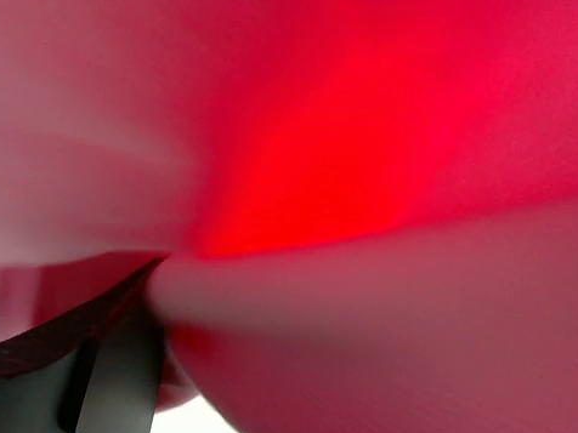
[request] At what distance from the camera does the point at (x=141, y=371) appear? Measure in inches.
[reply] Roughly 4.4 inches from the viewpoint.
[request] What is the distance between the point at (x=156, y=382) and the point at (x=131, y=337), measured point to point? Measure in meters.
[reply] Close to 0.028 meters.
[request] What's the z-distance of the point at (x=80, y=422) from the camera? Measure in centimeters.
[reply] 7.5 centimeters or so.
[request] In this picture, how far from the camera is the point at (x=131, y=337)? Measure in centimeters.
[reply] Depth: 10.3 centimeters.
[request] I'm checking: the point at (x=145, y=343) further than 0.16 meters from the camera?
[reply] no
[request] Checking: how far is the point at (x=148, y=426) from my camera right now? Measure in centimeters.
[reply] The depth is 11.8 centimeters.
